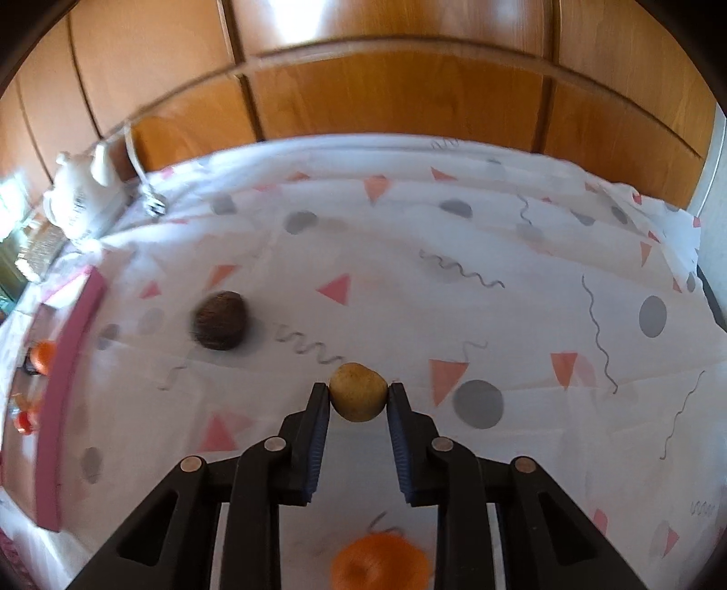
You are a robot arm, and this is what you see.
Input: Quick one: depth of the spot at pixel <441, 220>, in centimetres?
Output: Around 21.9 cm.
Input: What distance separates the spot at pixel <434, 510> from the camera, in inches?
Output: Looks like 4.3 in.
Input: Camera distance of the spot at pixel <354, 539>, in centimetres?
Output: Approximately 10.3 cm.
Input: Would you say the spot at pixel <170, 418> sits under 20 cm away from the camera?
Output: Yes
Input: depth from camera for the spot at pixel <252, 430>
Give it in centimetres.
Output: About 14.0 cm.
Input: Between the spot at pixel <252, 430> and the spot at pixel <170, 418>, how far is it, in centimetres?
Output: 6.2 cm
